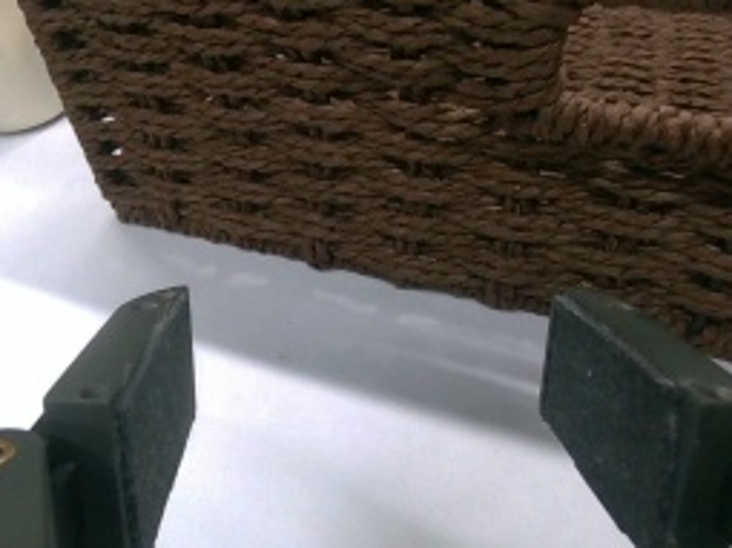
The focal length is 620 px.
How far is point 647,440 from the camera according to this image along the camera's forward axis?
0.08 meters

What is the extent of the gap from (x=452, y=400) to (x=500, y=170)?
5.8 centimetres

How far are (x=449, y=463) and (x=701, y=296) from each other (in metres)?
0.07

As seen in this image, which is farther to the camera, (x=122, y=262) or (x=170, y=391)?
(x=122, y=262)

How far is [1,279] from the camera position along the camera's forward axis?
7.74 inches

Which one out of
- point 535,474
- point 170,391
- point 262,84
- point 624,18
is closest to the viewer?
point 170,391

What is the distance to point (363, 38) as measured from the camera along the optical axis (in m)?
0.14

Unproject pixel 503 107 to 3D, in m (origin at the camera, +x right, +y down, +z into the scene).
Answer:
(0.029, -0.035, 0.135)

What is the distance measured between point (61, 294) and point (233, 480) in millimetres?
93

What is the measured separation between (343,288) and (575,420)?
0.10 m

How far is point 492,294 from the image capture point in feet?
0.57

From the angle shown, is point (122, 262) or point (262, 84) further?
point (122, 262)

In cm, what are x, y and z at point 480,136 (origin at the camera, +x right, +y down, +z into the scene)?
(2.7, -3.2, 15.1)

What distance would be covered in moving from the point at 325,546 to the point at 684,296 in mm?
102

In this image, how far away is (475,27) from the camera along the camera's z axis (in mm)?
126

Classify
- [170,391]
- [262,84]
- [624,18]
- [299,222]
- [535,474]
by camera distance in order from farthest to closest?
[624,18]
[299,222]
[262,84]
[535,474]
[170,391]

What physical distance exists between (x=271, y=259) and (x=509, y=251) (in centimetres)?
7.6

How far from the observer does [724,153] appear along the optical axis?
0.12 meters

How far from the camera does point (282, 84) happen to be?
16.1 cm

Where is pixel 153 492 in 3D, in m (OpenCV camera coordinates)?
(-0.027, 0.027, 0.075)

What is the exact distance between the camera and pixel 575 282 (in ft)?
0.53

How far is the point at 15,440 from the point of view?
0.210 feet

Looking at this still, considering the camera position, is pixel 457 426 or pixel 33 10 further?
pixel 33 10
